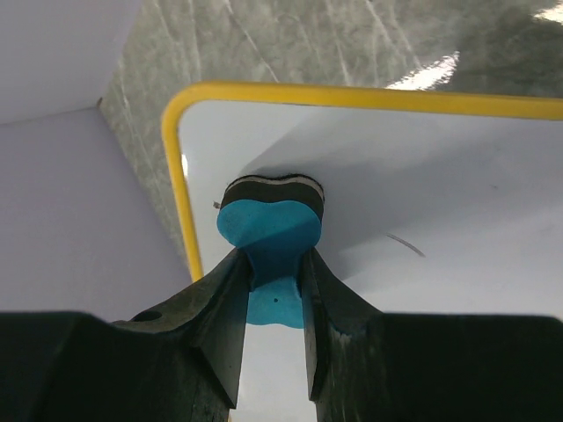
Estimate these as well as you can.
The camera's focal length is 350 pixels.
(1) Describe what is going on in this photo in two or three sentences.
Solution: Two dark gripper fingers hold a small blue object with a dark underside against a smooth white surface. The surface has a rounded corner and a bright border. Beyond it are a grey, streaked surface and a plain pale area.
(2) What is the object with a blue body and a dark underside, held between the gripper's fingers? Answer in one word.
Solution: Eraser
(3) Out of the spot at x=94, y=292 and the spot at x=231, y=352, which one is the farther away?
Solution: the spot at x=94, y=292
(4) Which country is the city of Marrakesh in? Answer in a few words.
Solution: Morocco
(5) Estimate how far from the lens the blue eraser at pixel x=269, y=224 is. Answer in inches.
Solution: 4.9 inches
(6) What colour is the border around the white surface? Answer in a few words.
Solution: Yellow
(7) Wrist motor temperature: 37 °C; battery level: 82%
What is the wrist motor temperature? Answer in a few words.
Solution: 37 °C
(8) The spot at x=225, y=49: more than 20 inches from the lens or not?
Solution: no
